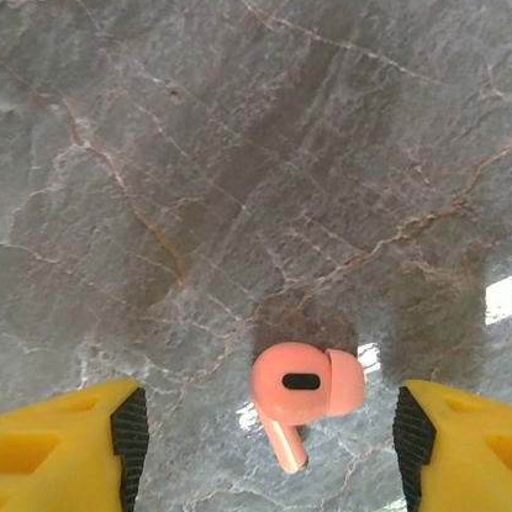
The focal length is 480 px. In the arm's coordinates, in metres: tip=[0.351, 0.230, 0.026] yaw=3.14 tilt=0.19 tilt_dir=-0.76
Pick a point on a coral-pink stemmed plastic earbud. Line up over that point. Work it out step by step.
Coral-pink stemmed plastic earbud: at (304, 384)
Going straight down, the gripper lands at: (270, 401)
Error right in the image ≈ 0.006 m
Error up in the image ≈ 0.007 m
Image right, in the arm's axes = (cos(yaw), sin(yaw)) = (cos(3.14), sin(3.14)) = (-1.000, 0.002)
Image up, in the arm's axes = (-sin(yaw), cos(yaw)) = (-0.002, -1.000)
Move = error right × image right + error up × image up = 0.006 × (-1.000, 0.002) + 0.007 × (-0.002, -1.000) = (-0.006, -0.007) m
New position = tip + move = (0.351, 0.230) + (-0.006, -0.007) = (0.345, 0.223) m
Distance to move = √((-0.006)² + (-0.007)²) = 0.009 m
Lined up to begin with (within 0.02 m)? 0.009 < 0.02, so yes
